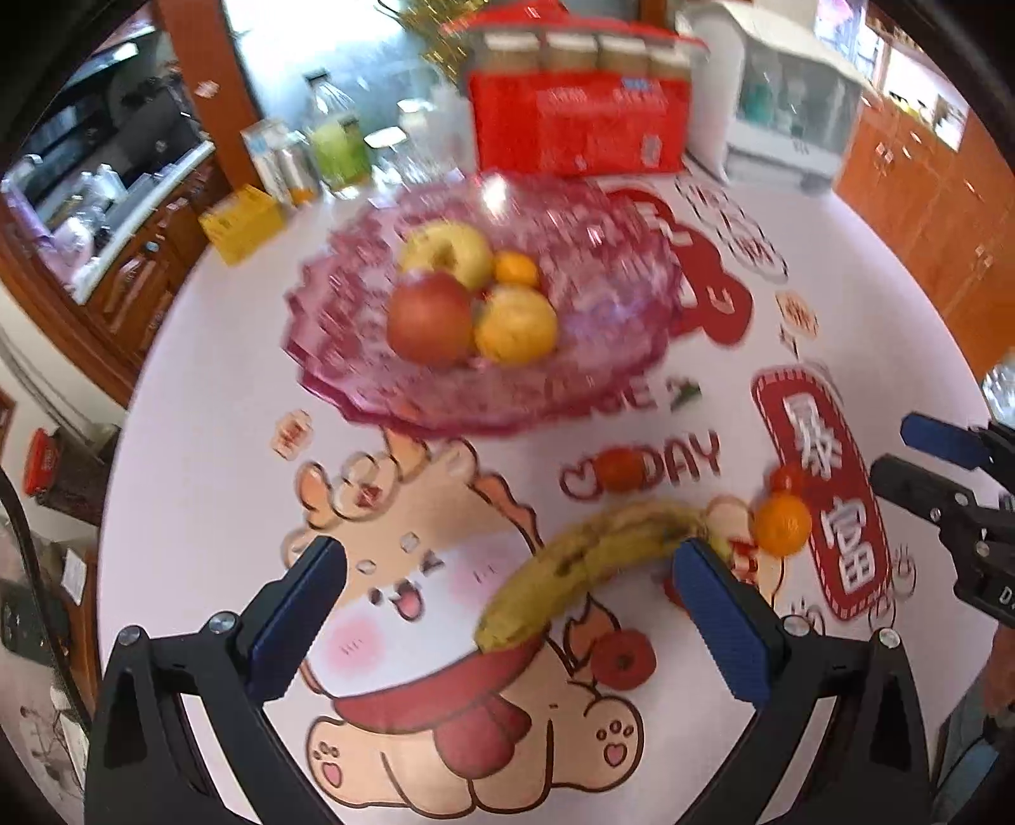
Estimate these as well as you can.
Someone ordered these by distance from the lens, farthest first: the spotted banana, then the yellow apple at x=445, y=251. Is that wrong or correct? wrong
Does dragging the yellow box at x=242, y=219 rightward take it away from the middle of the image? no
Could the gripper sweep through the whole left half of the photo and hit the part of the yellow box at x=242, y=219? yes
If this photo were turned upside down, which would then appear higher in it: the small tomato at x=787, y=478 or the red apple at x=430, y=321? the small tomato
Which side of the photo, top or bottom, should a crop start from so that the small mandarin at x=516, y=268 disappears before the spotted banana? top
